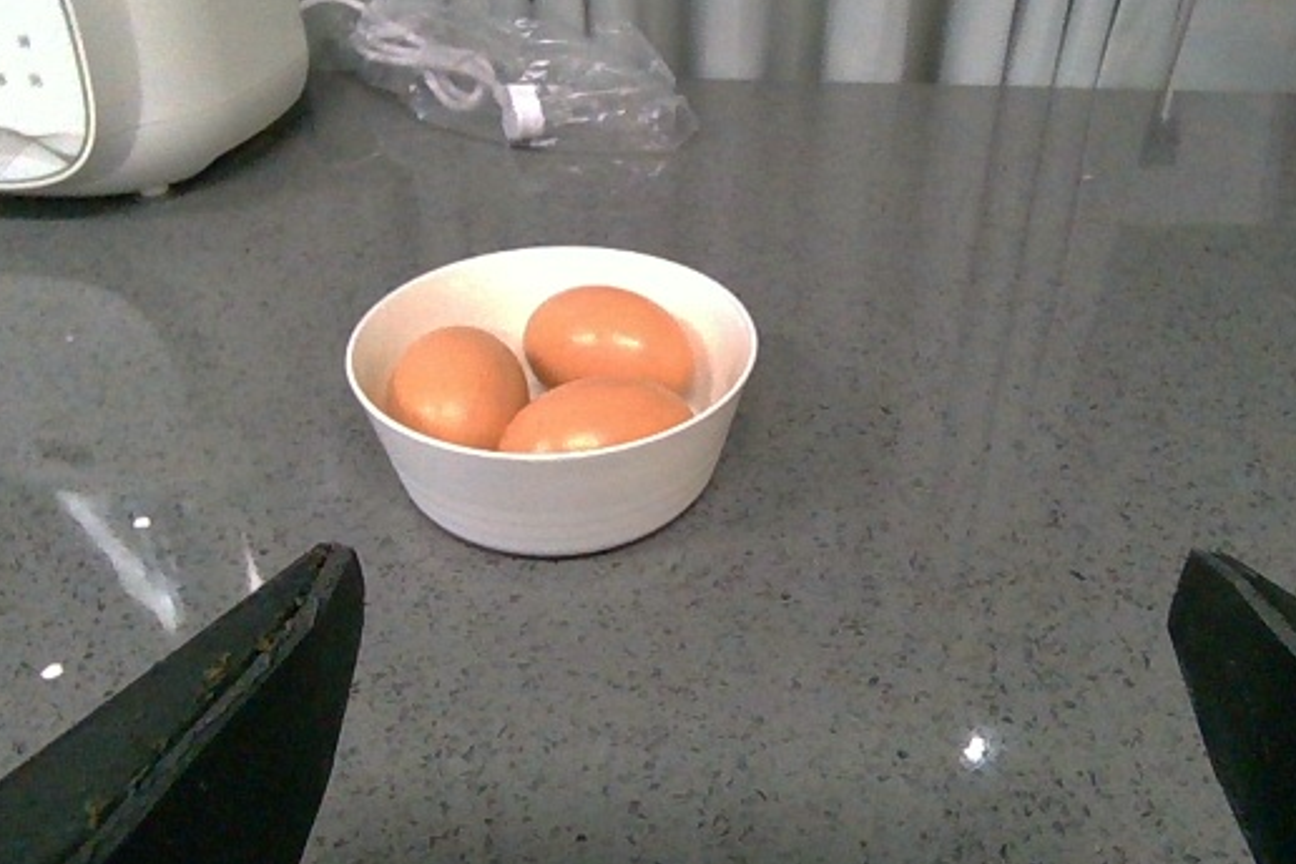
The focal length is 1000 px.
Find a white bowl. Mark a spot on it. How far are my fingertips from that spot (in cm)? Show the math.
Where the fingertips would meet: pixel (748, 578), depth ~ 10.0 cm
White bowl: pixel (586, 503), depth ~ 26.0 cm
Ahead = object depth - fingertip depth = 26.0 - 10.0 = 16.0 cm
Right of the fingertips ~ -3.0 cm
Down from the fingertips ~ 1.6 cm
Distance = sqrt(ahead**2 + right**2 + down**2) = sqrt(16.0**2 + (-3.0)**2 + 1.6**2) = 16.4 cm
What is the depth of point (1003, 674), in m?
0.25
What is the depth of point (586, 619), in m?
0.26
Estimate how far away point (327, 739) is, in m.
0.09
